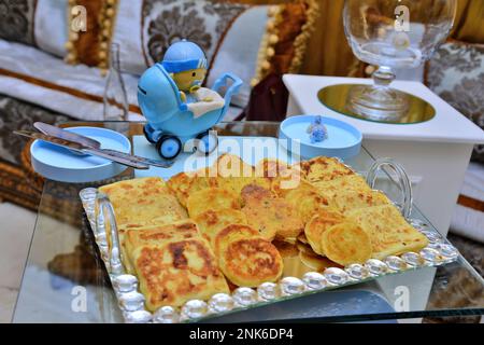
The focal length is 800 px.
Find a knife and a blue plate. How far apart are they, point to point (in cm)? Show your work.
Knife: at (96, 145), depth ≈ 115.7 cm
Blue plate: at (77, 163), depth ≈ 112.5 cm
Difference in the image plane ≈ 3.3 cm
Depth difference = 115.7 - 112.5 = 3.2 cm
Total distance = sqrt(difference in the image plane^2 + depth difference^2) = sqrt(3.3^2 + 3.2^2) = 4.6 cm
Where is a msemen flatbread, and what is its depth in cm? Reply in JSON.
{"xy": [178, 273], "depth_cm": 91.7}
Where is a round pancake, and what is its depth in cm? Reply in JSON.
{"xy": [251, 262], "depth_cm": 94.3}
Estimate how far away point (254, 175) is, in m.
1.129
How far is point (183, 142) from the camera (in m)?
1.203
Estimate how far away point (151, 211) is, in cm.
102.9
